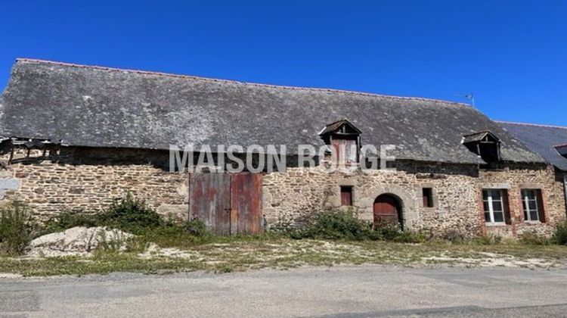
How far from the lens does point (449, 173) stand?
14234 millimetres

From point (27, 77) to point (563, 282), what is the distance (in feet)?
45.3

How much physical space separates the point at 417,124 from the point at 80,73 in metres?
11.8

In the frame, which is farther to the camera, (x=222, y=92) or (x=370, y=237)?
(x=222, y=92)

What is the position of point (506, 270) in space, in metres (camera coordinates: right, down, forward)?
(4.30, 2.15, 8.21)

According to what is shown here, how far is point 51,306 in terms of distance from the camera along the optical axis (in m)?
4.57

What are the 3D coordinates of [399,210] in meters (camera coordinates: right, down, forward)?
(3.74, 1.65, 13.76)

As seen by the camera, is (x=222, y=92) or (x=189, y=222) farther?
(x=222, y=92)

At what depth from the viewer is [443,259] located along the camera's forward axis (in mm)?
9359

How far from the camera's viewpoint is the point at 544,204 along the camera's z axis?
15.1 m

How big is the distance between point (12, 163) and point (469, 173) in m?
13.6

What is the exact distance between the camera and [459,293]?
5750 millimetres

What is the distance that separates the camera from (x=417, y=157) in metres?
13.7

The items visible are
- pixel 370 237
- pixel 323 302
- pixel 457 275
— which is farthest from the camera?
pixel 370 237

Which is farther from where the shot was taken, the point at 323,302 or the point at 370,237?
the point at 370,237

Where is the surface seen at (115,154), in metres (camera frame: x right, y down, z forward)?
(-4.39, -0.13, 11.14)

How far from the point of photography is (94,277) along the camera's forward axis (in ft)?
20.8

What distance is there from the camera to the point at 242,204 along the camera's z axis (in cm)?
1211

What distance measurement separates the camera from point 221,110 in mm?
13805

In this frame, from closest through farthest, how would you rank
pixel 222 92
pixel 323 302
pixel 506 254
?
pixel 323 302 → pixel 506 254 → pixel 222 92

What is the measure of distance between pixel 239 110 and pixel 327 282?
8734 mm

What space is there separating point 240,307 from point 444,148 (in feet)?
38.7

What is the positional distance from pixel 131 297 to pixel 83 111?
26.8ft
